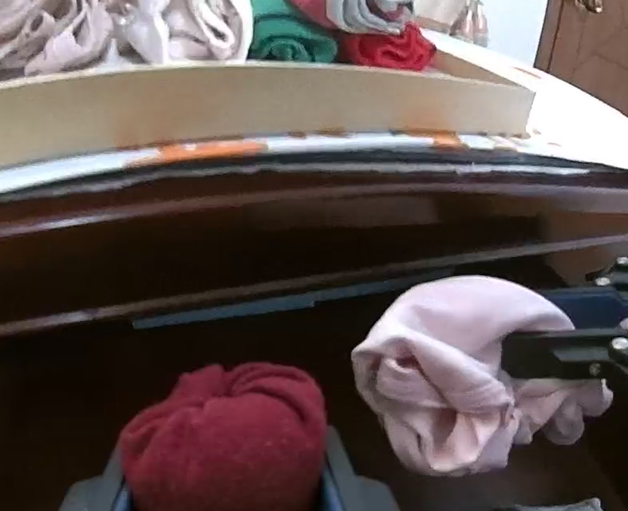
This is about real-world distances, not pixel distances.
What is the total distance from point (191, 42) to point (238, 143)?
0.357ft

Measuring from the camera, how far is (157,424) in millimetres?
90

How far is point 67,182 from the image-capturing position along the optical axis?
0.130m

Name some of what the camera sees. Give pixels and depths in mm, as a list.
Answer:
- shallow tan cardboard tray (227, 112): 172 mm

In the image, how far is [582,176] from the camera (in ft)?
0.819

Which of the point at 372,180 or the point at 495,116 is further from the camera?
the point at 495,116

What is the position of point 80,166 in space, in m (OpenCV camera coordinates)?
(-0.070, -0.029, 0.136)

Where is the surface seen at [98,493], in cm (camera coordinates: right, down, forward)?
(-4.0, 4.5, 7.8)

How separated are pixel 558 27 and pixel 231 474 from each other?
123.5cm

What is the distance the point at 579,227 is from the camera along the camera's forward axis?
278mm

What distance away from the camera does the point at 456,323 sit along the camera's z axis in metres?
0.148

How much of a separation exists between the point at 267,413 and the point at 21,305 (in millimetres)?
100

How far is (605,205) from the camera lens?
265 millimetres

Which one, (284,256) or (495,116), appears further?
(495,116)

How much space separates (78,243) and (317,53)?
0.222 meters

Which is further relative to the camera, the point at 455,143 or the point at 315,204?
the point at 455,143

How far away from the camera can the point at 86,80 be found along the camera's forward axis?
0.452ft

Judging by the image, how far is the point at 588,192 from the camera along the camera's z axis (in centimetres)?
24.7
